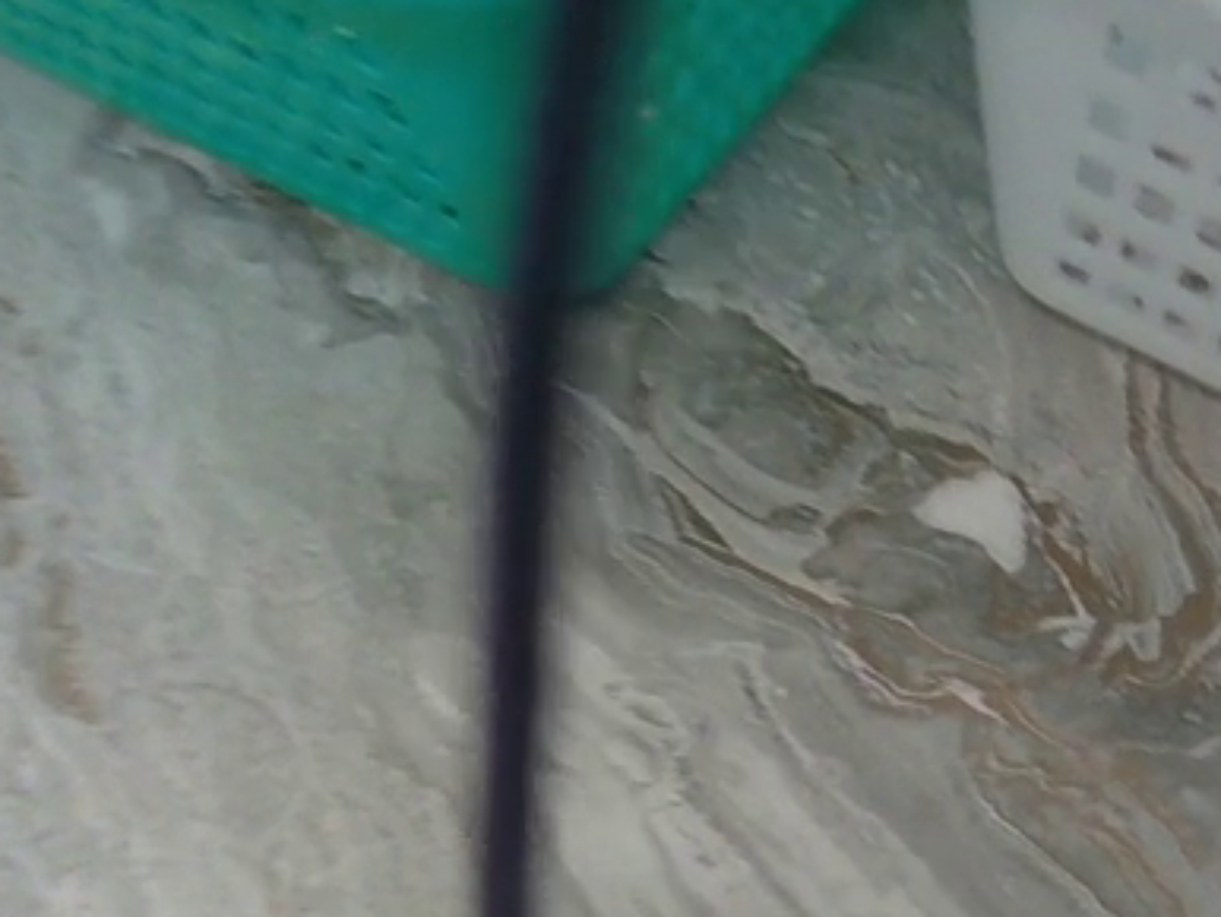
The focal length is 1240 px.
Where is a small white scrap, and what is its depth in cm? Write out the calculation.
Pixel: (982, 507)
Edges: (939, 485), (1027, 536)
Size in the image = √((1027 - 939)² + (536 - 485)²) = 102 px
Physical size ≈ 1.8 cm
Depth = focal length × physical size / size in the image = 1240 × 1.8 / 102 = 21.9 cm
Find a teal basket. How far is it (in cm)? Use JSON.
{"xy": [213, 39], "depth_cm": 20.8}
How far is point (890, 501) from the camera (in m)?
0.23
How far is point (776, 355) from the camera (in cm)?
24.5
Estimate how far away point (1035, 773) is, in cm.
20.2
